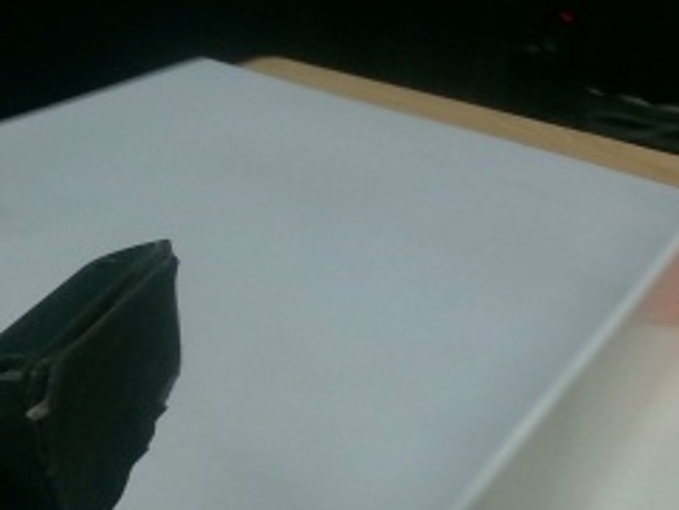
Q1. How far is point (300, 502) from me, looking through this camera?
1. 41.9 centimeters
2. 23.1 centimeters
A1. 2

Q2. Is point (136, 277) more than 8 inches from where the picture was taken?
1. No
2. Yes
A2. 1

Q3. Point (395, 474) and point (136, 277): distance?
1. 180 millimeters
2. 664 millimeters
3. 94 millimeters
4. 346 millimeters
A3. 1

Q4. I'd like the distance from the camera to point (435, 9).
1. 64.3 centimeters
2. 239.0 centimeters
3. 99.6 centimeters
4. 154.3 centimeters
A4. 4

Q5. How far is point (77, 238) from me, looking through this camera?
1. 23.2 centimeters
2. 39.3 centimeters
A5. 2

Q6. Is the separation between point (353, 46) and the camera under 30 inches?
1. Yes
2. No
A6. 2

